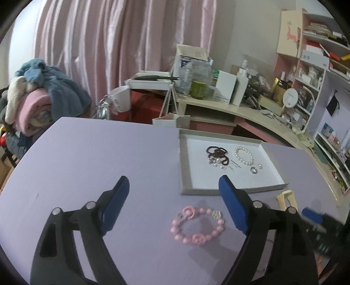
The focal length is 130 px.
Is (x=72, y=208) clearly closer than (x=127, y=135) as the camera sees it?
Yes

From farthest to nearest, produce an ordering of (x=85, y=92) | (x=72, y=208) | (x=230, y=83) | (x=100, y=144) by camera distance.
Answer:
1. (x=85, y=92)
2. (x=230, y=83)
3. (x=100, y=144)
4. (x=72, y=208)

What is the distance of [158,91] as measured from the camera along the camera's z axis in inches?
30.49

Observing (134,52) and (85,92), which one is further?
(85,92)

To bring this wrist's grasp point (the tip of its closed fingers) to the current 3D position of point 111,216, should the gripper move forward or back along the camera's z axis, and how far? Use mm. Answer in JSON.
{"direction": "back", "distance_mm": 62}

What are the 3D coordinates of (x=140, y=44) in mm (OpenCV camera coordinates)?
(-239, -707, 752)

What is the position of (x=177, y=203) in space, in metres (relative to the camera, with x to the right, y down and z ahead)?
(0.005, 0.108, 0.226)

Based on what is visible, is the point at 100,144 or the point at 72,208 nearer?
the point at 72,208

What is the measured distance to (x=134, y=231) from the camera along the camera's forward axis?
0.172 m

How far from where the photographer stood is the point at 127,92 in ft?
1.843

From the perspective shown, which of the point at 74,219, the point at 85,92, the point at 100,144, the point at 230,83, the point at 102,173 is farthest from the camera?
the point at 85,92

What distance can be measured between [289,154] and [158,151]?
0.533 m

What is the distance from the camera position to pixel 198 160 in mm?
322

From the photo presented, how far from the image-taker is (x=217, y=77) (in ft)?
2.398

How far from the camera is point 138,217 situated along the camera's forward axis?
19.3 cm

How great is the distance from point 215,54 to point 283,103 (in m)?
0.679

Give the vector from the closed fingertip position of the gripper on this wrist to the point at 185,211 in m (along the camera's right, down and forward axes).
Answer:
(0.019, 0.082, 0.076)

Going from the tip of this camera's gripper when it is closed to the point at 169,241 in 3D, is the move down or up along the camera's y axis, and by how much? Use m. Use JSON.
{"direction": "down", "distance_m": 0.117}

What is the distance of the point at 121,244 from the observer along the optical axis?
5.87 inches

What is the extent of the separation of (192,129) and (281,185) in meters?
0.593

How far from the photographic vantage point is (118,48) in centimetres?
71.0

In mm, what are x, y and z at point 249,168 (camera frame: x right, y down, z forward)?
(207, 68, 322)

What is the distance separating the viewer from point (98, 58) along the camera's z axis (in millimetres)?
720

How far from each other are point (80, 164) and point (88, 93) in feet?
3.082

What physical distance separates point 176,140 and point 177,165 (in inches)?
3.69

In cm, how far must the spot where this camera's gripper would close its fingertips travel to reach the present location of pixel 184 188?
10.6

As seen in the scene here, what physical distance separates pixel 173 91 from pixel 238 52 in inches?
30.22
